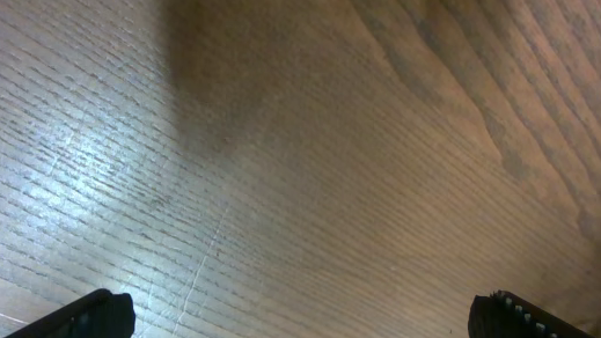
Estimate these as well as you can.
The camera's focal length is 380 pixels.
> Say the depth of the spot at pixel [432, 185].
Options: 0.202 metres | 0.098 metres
0.202 metres
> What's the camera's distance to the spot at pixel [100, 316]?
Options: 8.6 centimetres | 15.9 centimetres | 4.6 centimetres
8.6 centimetres
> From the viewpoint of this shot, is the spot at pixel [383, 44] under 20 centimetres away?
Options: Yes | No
Yes
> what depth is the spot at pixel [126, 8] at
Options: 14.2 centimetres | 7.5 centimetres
14.2 centimetres
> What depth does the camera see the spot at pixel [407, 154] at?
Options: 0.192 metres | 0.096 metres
0.192 metres
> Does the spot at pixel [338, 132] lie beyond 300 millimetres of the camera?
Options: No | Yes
No
